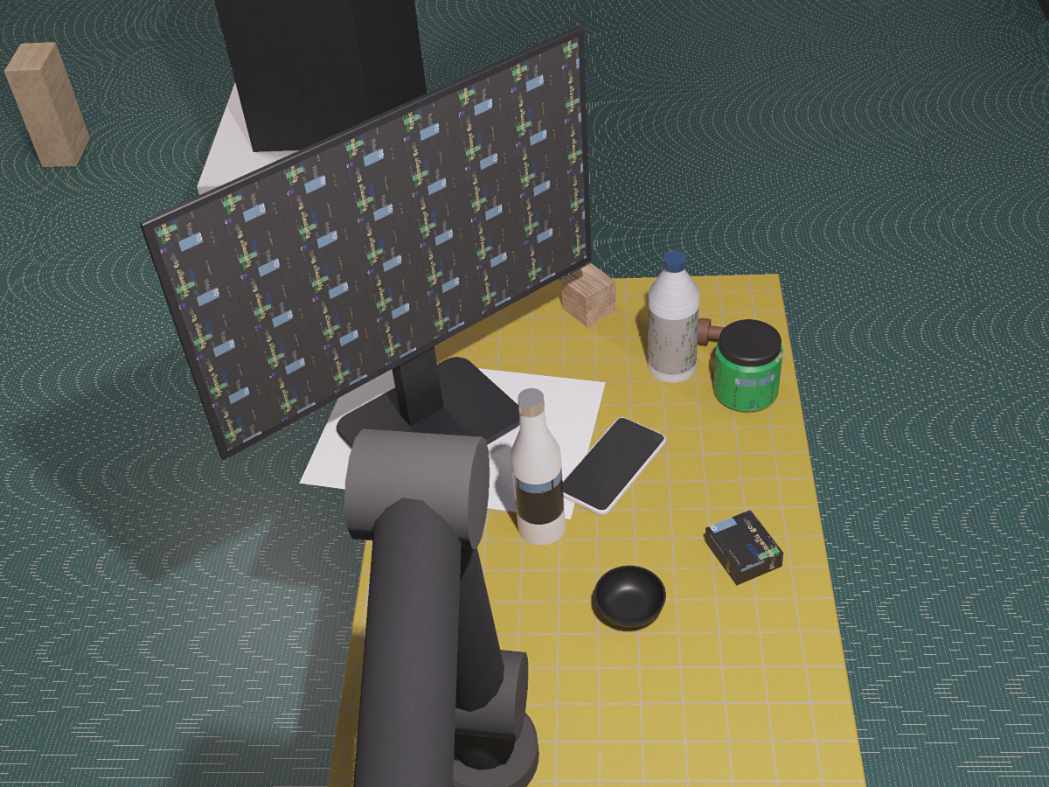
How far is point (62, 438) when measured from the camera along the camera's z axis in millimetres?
2680

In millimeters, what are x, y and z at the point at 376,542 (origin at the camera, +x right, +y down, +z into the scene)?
(-110, 110, 935)

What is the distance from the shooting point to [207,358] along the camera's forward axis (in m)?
1.427

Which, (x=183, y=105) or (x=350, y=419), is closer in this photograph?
(x=350, y=419)

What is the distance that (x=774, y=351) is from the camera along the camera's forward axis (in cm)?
165.5

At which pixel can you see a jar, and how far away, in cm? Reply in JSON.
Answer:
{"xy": [747, 365], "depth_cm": 165.4}

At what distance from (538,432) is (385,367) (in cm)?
26.3

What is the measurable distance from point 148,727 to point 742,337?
1238 mm

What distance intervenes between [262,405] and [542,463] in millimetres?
345

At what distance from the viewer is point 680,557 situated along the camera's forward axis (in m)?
1.550

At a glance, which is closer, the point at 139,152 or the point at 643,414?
the point at 643,414

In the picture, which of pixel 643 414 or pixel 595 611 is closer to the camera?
pixel 595 611

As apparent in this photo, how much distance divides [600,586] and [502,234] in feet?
1.514

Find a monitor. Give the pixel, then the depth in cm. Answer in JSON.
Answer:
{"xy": [383, 254], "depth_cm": 150.6}

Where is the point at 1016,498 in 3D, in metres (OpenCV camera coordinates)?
(0.934, 0.200, 2.400)

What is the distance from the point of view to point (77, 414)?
2728 mm

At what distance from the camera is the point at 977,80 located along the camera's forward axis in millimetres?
3427

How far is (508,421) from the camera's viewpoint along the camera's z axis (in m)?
1.719

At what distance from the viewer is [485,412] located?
1734mm
